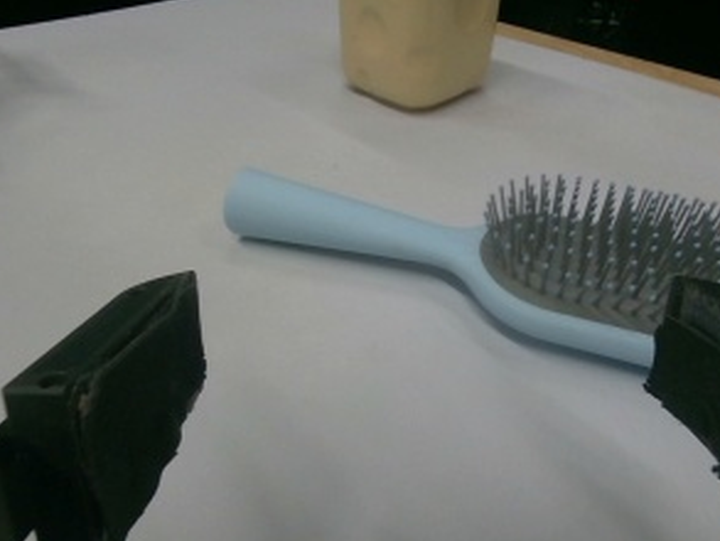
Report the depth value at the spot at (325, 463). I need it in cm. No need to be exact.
Maybe 16 cm.
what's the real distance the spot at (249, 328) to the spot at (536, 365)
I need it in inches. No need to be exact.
approx 4 in
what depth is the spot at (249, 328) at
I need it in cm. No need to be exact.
Around 20 cm.
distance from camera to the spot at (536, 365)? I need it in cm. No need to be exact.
Close to 19 cm.
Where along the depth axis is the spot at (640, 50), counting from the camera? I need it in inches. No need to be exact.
Estimated at 73 in.
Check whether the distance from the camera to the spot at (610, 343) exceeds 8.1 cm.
Yes
